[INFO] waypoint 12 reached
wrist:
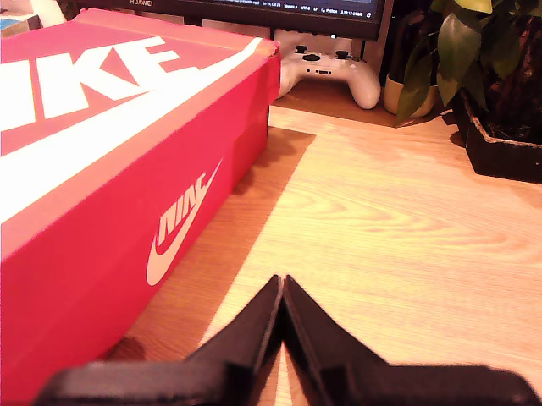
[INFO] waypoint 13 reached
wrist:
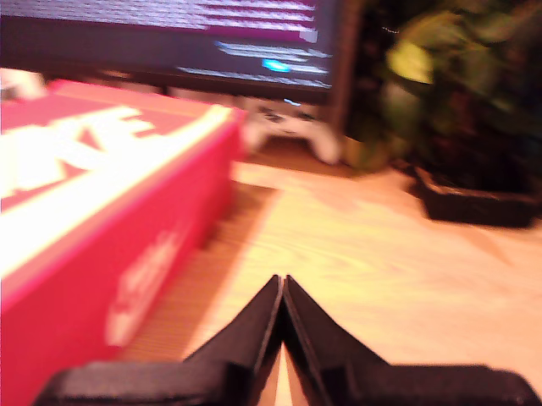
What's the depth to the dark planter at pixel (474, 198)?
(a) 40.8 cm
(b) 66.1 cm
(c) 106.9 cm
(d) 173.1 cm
a
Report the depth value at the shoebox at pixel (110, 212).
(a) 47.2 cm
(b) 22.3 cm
b
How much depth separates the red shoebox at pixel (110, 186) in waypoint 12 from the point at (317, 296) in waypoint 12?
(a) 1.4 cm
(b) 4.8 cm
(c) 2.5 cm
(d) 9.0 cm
d
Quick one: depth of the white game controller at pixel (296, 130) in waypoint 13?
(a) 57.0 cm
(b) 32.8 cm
a
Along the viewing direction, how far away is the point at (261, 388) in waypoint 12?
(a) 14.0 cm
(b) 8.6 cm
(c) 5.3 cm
b
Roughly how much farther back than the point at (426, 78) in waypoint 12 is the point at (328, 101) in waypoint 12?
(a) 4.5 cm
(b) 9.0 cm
b
